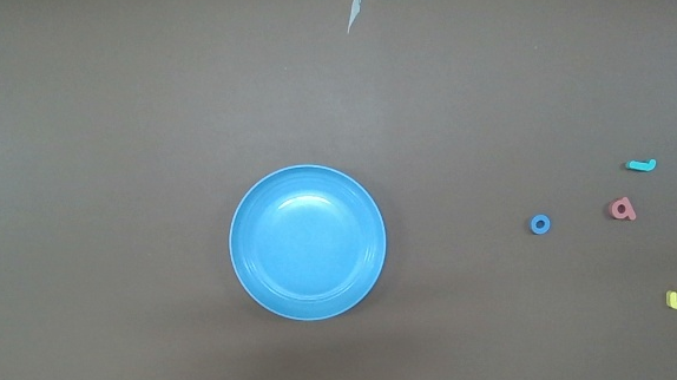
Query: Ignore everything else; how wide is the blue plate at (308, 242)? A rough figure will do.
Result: Around 8 in
